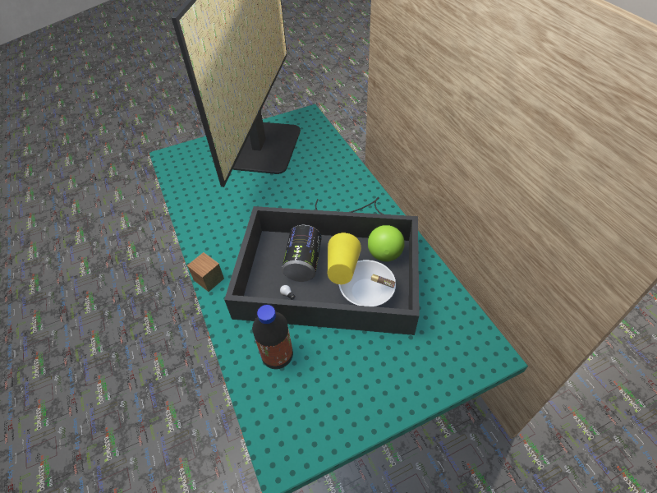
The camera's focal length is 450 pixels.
(1) If I'm looking through this camera, how far away is the can at column 301, row 253, in metres?
Solution: 0.952 m
(2) If I'm looking through this camera, how far away is the block at column 205, row 272, in metres?
Solution: 0.955 m
(3) If I'm looking through this camera, how far away is the monitor at column 236, row 80, in metres?
Solution: 1.023 m
(4) If I'm looking through this camera, how far away is the bottle at column 273, row 338, in metres?
Solution: 0.783 m
(5) If I'm looking through this camera, how far away is point column 604, row 347, in metres?
Solution: 1.639 m
